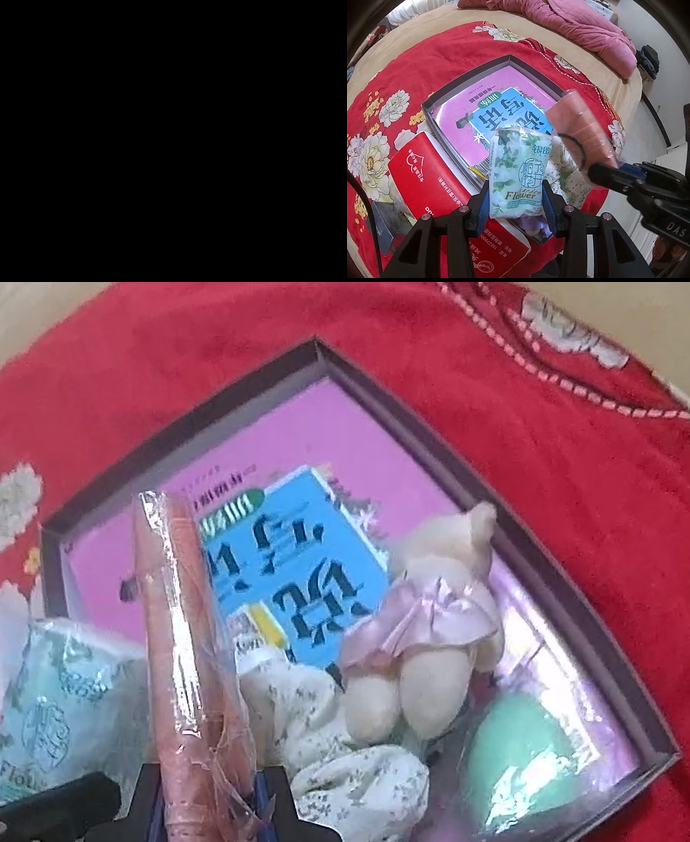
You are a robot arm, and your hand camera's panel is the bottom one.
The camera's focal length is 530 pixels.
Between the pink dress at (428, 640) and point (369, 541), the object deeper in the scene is point (369, 541).
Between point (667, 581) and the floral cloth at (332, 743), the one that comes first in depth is the floral cloth at (332, 743).
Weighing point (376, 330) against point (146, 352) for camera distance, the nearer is point (376, 330).
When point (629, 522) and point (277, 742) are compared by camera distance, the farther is point (629, 522).
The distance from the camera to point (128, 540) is 32 cm.
